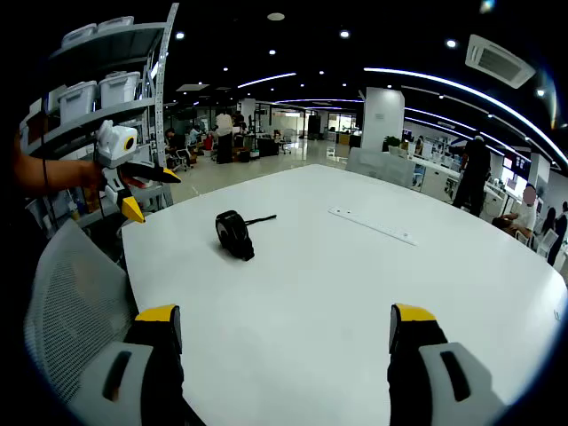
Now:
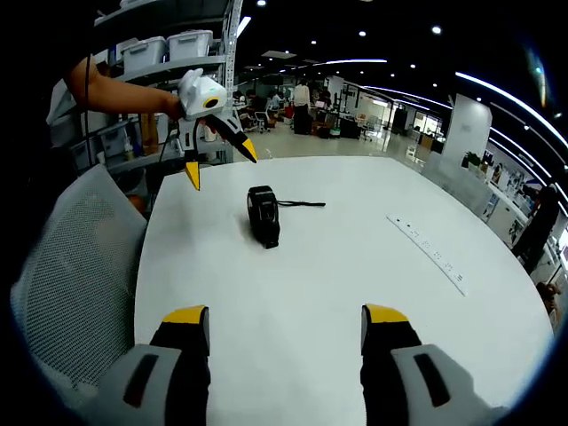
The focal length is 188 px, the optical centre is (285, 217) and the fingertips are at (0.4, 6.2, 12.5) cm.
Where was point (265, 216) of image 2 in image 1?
[240, 234]
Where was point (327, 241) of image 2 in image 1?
[290, 243]
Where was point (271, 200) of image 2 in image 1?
[239, 220]
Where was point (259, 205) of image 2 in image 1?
[232, 227]
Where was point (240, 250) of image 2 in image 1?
[222, 269]
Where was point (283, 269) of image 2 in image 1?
[263, 276]
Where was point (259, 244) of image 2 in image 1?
[238, 259]
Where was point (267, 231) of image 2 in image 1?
[242, 247]
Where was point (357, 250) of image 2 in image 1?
[316, 242]
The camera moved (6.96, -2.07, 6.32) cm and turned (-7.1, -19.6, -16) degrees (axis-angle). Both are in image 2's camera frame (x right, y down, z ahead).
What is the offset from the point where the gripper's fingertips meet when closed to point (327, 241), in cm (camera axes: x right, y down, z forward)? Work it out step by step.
Same point in image 1: (290, 243)
Lens distortion: small
Without the rotation = (290, 243) rotated by (7.1, 19.6, 16) degrees = (352, 230)
Parallax in x = 352 − 327 = 25 px
Pixels from centre = 352 − 285 = 67 px
Depth = (focal length × move right − pixels from centre × move ahead) / parallax = (188 × 6.96 − 67 × 6.32) / 25 = (1308.48 − 423.44) / 25 = 885.04 / 25 = 35.4 cm
Right of the camera ≈ 8.0 cm
Down from the camera ≈ 4.7 cm
From the fingertips = (right, down, depth) − fingertips = (8.0, 4.7, 35.4) − (0.4, 6.2, 12.5) = (7.6, -1.5, 22.9) cm
Would the fingertips close on that exact spot? no
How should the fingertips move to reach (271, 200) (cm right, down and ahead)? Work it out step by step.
Same point in image 1: (239, 220)
Lens distortion: small
Without the rotation = (239, 220) rotated by (7.1, 19.6, 16) degrees = (308, 193)
Parallax in x = 308 − 271 = 37 px
Pixels from centre = 308 − 285 = 23 px
Depth = (focal length × move right − pixels from centre × move ahead) / parallax = (188 × 6.96 − 23 × 6.32) / 37 = (1308.48 − 145.36) / 37 = 1163.12 / 37 = 31.4 cm
Right of the camera = (x − centre x) × depth / focal length = (271 − 285) × 31.4 / 188 = -2.3 cm
Down from the camera = (y − centre y) × depth / focal length = (200 − 217) × 31.4 / 188 = -2.8 cm
From the fingertips = (right, down, depth) − fingertips = (-2.3, -2.8, 31.4) − (0.4, 6.2, 12.5) = (-2.7, -9.0, 18.9) cm
Would the fingertips close on that exact spot? no
